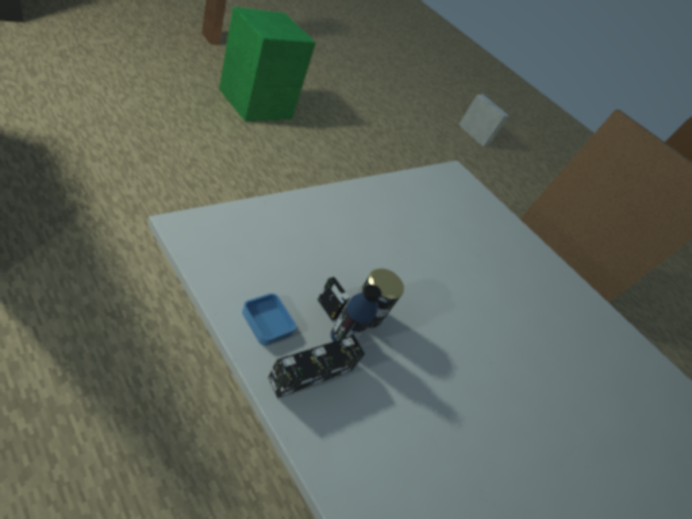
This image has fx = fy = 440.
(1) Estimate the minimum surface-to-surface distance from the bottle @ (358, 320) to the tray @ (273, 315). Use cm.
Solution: 7 centimetres.
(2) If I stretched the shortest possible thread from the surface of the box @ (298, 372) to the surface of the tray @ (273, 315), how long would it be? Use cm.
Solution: 6 centimetres.
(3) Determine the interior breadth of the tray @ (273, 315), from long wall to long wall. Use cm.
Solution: 6 centimetres.
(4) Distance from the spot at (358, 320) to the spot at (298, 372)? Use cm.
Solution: 14 centimetres.
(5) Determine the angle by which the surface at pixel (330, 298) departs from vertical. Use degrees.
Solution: 0 degrees.
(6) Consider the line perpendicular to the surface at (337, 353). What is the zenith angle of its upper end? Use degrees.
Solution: 0 degrees.
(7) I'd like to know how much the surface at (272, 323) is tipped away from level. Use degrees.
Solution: 0 degrees.
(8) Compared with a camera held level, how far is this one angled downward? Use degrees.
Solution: 42 degrees.
